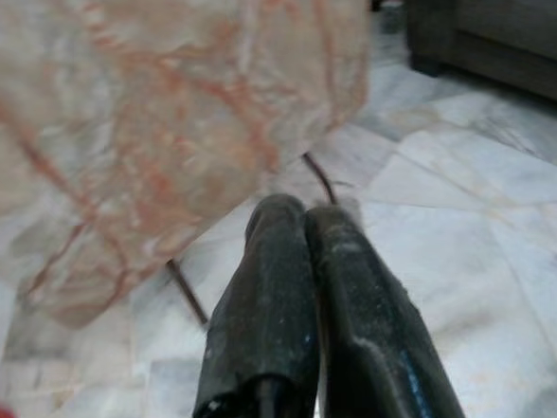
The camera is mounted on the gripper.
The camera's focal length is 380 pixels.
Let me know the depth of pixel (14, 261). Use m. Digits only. 0.558
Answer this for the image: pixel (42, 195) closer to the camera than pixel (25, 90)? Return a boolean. false
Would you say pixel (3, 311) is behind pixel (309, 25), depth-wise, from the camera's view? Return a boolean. true
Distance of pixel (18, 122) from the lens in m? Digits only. 0.481
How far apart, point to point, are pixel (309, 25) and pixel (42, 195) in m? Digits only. 0.548
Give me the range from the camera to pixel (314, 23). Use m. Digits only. 0.739
